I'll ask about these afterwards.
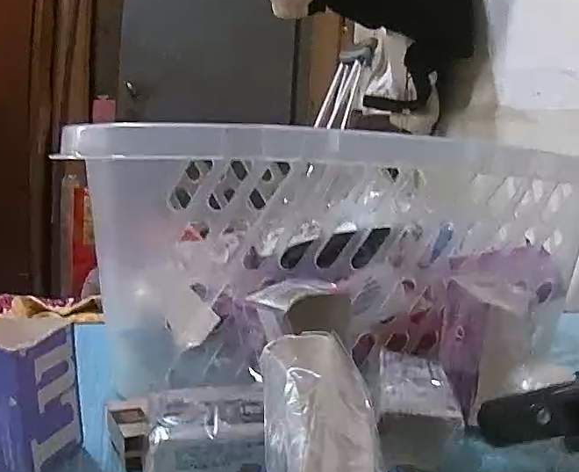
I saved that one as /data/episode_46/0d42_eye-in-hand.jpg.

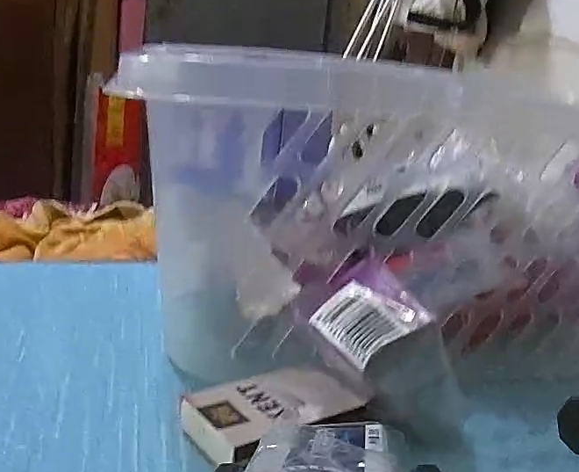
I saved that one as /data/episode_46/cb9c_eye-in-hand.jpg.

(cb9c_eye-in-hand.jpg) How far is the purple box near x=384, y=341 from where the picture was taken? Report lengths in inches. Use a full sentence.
The distance from the camera to the purple box near x=384, y=341 is 8.0 inches.
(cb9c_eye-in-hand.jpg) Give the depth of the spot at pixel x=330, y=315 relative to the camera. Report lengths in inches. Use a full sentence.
From where the picture was taken, the spot at pixel x=330, y=315 is about 8.7 inches away.
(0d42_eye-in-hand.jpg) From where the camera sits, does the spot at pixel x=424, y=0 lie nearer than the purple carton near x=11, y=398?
No.
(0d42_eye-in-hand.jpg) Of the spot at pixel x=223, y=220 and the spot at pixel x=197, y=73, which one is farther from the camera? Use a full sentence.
Looking at the spot at pixel x=197, y=73 and the spot at pixel x=223, y=220, the one further back is the spot at pixel x=197, y=73.
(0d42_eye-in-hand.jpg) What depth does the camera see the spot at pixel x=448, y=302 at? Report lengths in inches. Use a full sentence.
Seen from the camera, the spot at pixel x=448, y=302 lies at a depth of 12.1 inches.
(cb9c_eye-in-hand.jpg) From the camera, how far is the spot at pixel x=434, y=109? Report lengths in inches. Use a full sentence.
Along the camera's viewing axis, the spot at pixel x=434, y=109 is 8.9 inches out.
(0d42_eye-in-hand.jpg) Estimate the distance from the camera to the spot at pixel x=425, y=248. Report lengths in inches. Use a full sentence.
The distance between the lens and the spot at pixel x=425, y=248 is 12.0 inches.
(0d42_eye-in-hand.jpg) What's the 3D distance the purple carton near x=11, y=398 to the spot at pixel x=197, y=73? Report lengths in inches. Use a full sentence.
The distance of the purple carton near x=11, y=398 from the spot at pixel x=197, y=73 is about 104.1 inches.
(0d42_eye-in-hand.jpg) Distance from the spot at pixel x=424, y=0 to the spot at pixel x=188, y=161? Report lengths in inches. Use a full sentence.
The spot at pixel x=424, y=0 lies at a distance from the spot at pixel x=188, y=161 of about 49.7 inches.
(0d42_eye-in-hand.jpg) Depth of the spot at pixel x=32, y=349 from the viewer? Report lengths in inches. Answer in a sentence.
The distance between the camera and the spot at pixel x=32, y=349 comes out to 8.8 inches.
